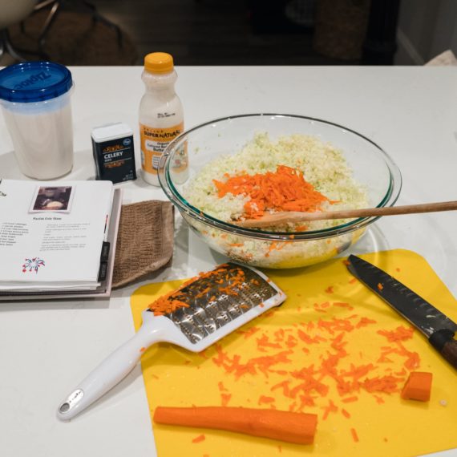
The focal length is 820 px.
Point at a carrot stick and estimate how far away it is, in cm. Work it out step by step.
Pixel: (244, 421)
Edges: (154, 413), (314, 429)
Apparent size = √((314 − 154)² + (429 − 413)²) = 161 px
Physical size ≈ 14.9 cm
Depth = focal length × physical size ÷ apparent size = 820 × 14.9 ÷ 161 = 75.9 cm
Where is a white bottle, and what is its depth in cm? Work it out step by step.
Pixel: (160, 118)
Edges: (159, 52), (159, 184)
Apparent size = 184 − 52 = 132 px
Physical size ≈ 15.5 cm
Depth = focal length × physical size ÷ apparent size = 820 × 15.5 ÷ 132 = 96.3 cm
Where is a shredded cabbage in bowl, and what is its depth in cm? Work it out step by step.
Pixel: (266, 160)
Edges: (183, 213), (366, 189)
Apparent size = √((366 − 183)² + (213 − 189)²) = 185 px
Physical size ≈ 21.1 cm
Depth = focal length × physical size ÷ apparent size = 820 × 21.1 ÷ 185 = 93.5 cm
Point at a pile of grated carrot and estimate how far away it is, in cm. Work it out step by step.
Pixel: (273, 191)
Edges: (216, 186), (333, 202)
Apparent size = √((333 − 216)² + (202 − 186)²) = 118 px
Physical size ≈ 12.9 cm
Depth = focal length × physical size ÷ apparent size = 820 × 12.9 ÷ 118 = 89.6 cm
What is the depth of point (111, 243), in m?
0.914
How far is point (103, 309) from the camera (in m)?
0.870
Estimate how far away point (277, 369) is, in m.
0.811
